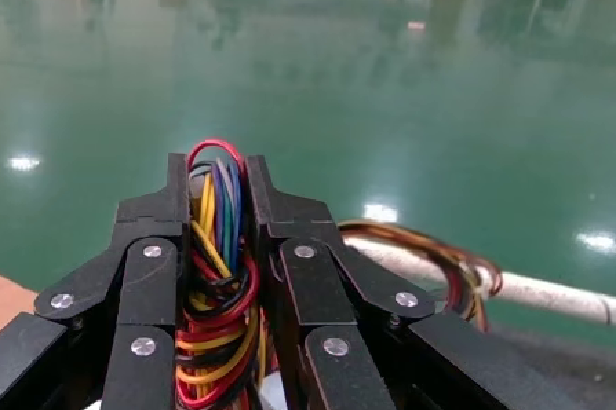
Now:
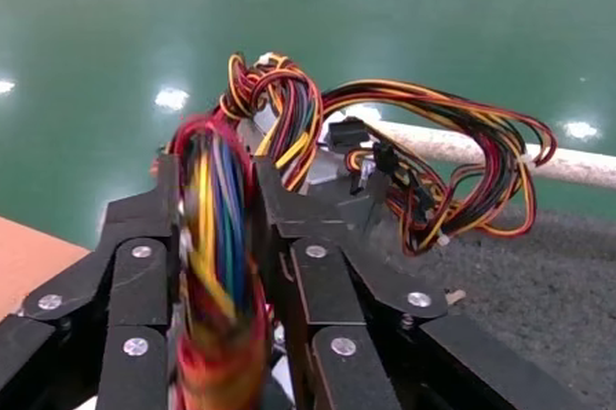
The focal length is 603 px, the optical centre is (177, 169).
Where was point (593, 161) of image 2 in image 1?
[554, 290]
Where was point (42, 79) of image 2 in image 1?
[68, 159]
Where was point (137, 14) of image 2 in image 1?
[166, 105]
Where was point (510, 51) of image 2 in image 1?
[521, 162]
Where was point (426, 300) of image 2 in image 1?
on the gripper
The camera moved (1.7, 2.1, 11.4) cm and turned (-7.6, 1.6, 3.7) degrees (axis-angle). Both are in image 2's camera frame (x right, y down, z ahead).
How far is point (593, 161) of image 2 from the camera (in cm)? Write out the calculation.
In image 1: (554, 290)
Lens distortion: small
Without the rotation = (554, 290) rotated by (7.6, -1.6, -3.7) degrees = (530, 184)
Parallax in x = 530 - 593 = -63 px
Pixels from centre = 530 - 177 = 353 px
Depth = (focal length * move right - pixels from centre * move ahead) / parallax = (603 * 1.7 - 353 * 11.4) / (-63) = (1025.1 - 4024.2) / (-63) = -2999.1 / (-63) = 47.6 cm
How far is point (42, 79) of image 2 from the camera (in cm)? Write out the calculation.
In image 1: (68, 159)
Lens distortion: small
Without the rotation = (68, 159) rotated by (7.6, -1.6, -3.7) degrees = (46, 86)
Parallax in y = 86 - 79 = 7 px, too small to triangulate
Estimated depth: about 238.0 cm
